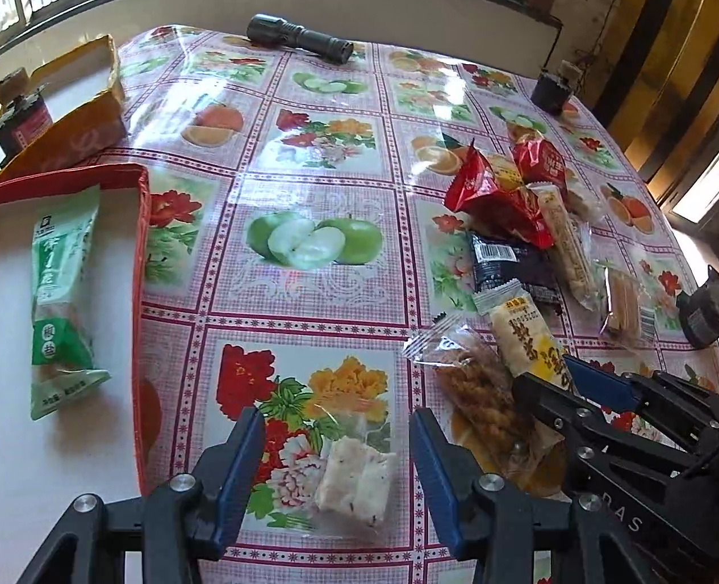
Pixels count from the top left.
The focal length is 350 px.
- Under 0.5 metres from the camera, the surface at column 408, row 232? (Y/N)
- Y
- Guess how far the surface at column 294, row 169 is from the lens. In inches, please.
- 10.0 inches
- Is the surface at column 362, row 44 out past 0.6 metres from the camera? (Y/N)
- N
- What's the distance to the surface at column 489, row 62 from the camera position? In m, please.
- 0.973 metres
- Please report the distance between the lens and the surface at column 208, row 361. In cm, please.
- 16.8 centimetres
